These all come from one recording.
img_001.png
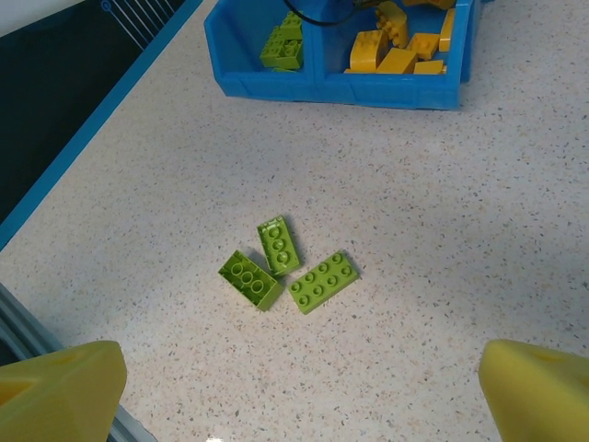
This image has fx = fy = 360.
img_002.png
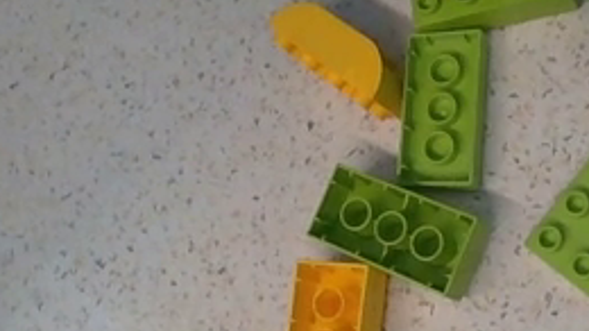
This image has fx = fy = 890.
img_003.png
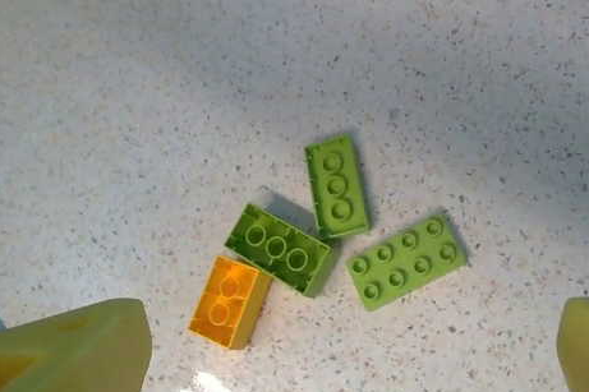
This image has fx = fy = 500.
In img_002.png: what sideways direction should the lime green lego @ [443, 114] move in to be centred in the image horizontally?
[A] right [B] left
B
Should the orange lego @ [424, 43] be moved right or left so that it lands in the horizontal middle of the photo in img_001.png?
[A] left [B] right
A
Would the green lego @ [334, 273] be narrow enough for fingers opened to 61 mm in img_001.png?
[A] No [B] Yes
B
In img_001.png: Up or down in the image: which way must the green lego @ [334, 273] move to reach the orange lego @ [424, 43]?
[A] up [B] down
A
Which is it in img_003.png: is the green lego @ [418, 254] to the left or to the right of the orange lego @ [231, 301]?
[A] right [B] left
A
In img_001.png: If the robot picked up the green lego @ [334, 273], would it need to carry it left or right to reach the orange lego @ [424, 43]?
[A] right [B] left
A
